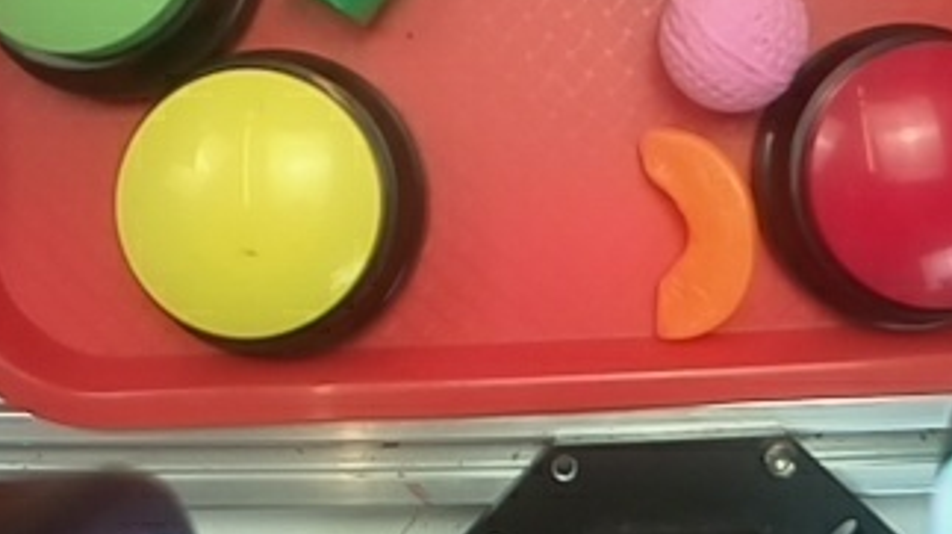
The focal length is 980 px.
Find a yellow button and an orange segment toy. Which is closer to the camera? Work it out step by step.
Yellow button: at (252, 199), depth ≈ 25.3 cm
Orange segment toy: at (705, 237), depth ≈ 27.9 cm
Compare the depths: 25.3 < 27.9
Closer: yellow button
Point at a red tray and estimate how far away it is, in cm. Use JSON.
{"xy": [549, 346], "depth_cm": 28.5}
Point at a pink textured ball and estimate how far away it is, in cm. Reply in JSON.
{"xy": [729, 30], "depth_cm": 26.0}
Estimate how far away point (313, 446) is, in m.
0.29
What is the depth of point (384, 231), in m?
0.26
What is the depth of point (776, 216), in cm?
27.3
